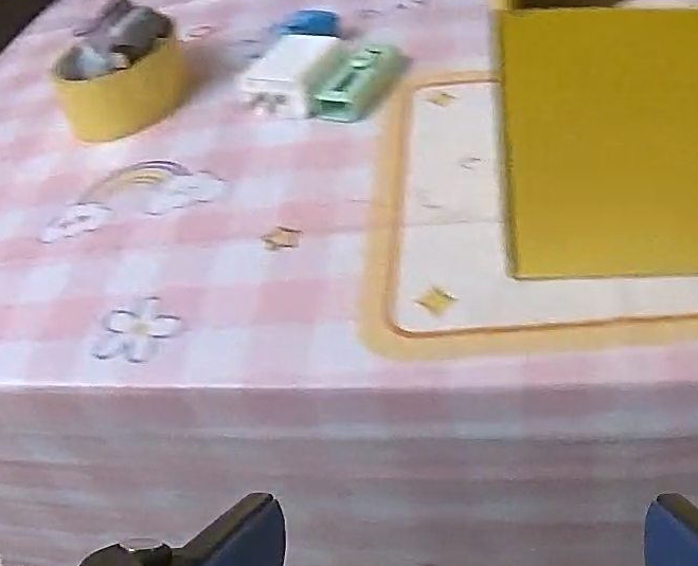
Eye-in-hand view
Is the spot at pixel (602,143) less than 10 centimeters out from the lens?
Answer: no
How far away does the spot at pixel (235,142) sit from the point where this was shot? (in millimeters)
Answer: 416 millimeters
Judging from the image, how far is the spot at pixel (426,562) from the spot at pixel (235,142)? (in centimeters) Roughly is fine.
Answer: 24 centimeters
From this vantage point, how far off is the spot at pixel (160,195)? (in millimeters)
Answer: 396 millimeters
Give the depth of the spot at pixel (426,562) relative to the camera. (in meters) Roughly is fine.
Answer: 0.36 meters
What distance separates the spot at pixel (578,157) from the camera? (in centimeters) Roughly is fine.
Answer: 26 centimeters
